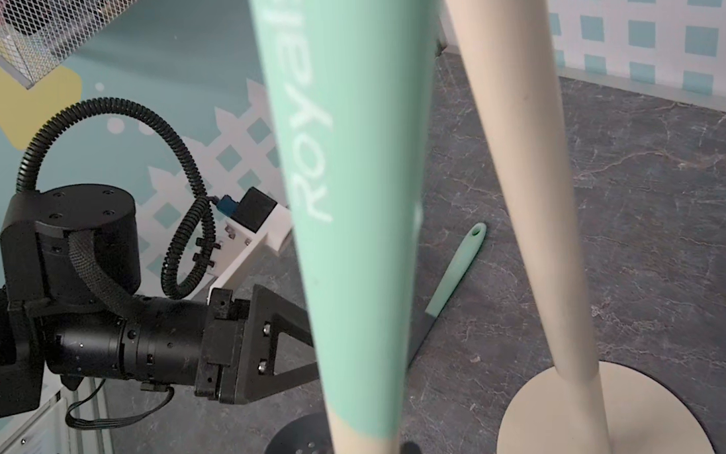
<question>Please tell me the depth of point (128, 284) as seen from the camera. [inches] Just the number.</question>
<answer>11.7</answer>
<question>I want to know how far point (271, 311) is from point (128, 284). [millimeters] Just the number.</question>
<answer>101</answer>
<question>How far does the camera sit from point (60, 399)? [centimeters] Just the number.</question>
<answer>65.8</answer>
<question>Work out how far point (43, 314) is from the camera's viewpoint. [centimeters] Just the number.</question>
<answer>28.0</answer>
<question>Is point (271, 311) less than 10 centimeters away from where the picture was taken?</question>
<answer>no</answer>
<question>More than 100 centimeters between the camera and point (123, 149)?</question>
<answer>no</answer>
